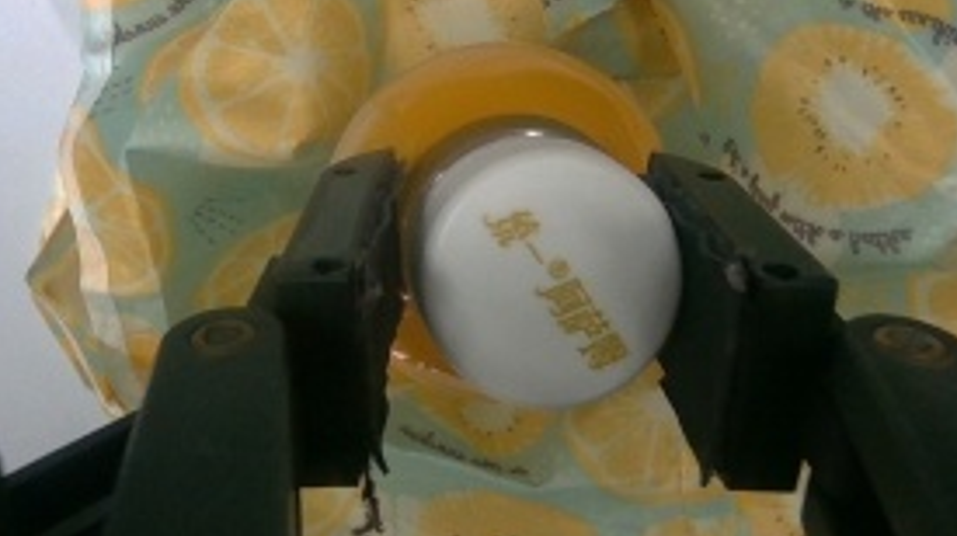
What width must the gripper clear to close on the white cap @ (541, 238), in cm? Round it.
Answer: About 3 cm
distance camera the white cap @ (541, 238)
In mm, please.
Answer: About 89 mm
